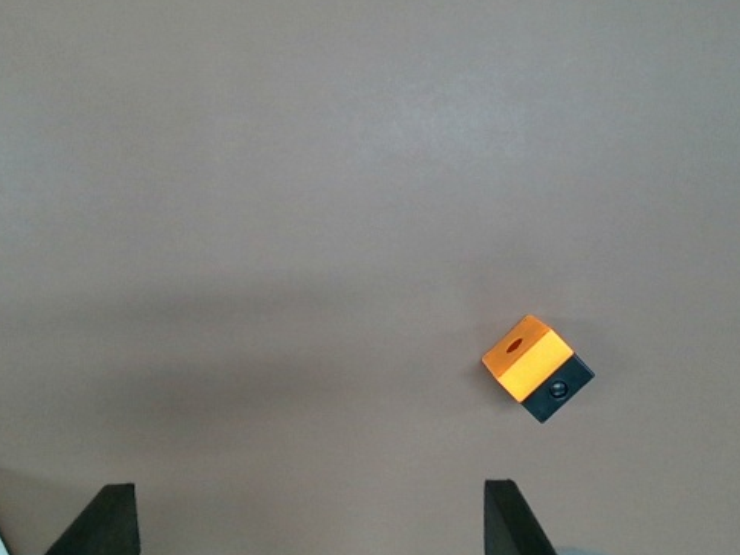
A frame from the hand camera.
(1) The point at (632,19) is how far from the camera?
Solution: about 59.7 centimetres
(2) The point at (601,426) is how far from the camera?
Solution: about 66.2 centimetres
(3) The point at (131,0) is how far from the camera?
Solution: about 58.1 centimetres
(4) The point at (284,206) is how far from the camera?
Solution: about 61.6 centimetres
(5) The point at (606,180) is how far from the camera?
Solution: about 62.1 centimetres
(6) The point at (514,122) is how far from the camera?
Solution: about 61.0 centimetres
